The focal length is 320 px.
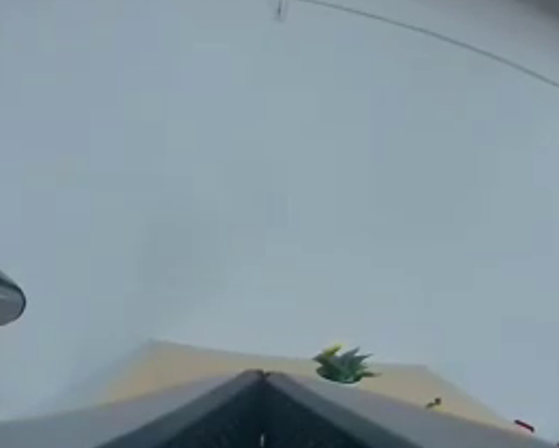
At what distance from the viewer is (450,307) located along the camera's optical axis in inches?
47.15

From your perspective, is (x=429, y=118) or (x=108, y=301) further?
(x=429, y=118)

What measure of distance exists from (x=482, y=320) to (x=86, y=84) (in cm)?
184.1

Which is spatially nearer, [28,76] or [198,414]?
[198,414]

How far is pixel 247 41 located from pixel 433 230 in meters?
1.021

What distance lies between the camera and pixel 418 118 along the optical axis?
1.217 meters

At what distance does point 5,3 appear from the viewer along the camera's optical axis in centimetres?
101.2

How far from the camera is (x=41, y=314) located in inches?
38.09

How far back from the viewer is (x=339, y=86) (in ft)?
3.846

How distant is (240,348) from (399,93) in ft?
3.744

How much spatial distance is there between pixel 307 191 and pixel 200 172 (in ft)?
1.237

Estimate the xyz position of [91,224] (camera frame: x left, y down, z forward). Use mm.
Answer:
(647, 2, 1012)

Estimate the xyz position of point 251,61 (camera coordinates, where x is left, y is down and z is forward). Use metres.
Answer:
(0.101, -0.610, 1.129)

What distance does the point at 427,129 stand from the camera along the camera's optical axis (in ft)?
4.004

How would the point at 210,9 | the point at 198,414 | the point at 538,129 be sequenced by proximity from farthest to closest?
the point at 538,129, the point at 210,9, the point at 198,414

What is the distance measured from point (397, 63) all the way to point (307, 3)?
448 millimetres

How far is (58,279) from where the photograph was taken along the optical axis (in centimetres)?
98.4

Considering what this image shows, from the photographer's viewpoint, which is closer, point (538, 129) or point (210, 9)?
point (210, 9)

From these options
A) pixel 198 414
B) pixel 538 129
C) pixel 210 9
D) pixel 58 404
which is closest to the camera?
pixel 198 414

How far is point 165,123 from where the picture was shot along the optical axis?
3.511 feet

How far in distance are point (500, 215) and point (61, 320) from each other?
5.849ft

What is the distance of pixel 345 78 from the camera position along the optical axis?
3.867 ft

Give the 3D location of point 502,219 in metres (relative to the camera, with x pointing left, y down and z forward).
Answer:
(-0.968, -0.015, 1.260)
